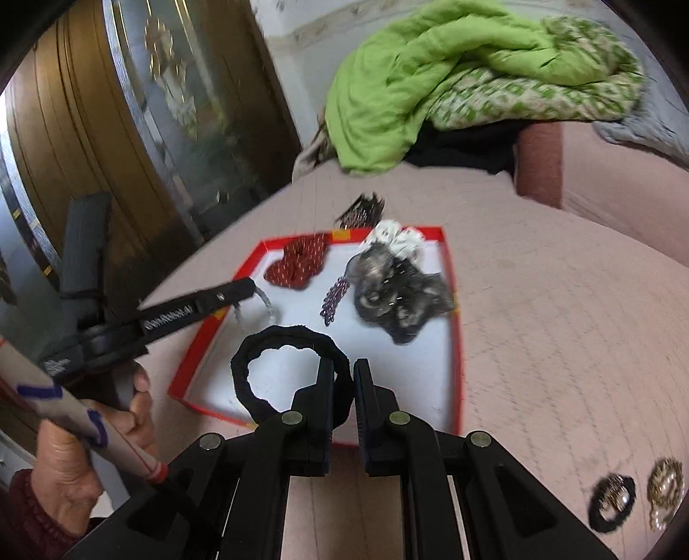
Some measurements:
Depth comparison between the grey-brown scrunchie seen at x=396, y=297 and the dark red scrunchie seen at x=297, y=265: which is farther? -> The dark red scrunchie.
From the viewpoint of this shot, is the dark hair clip seen at x=362, y=209 under 0.2 m away? -> No.
How far back from the lens is the white scrunchie seen at x=398, y=237? -> Around 0.303 m.
What's the distance to the red-rimmed white tray seen at x=454, y=345 from the camera position? -> Around 0.204 m.
Tell me how far into the scene point x=459, y=210 sits, measured from the camera. -> Around 0.382 m.
Point x=232, y=101 closer than 0.5 m to the lens? -> No.
Estimate depth: point x=497, y=305. -> Around 0.242 m.
what is the distance from camera to point x=493, y=238 minus the distance to point x=522, y=440 -> Around 0.177 m.
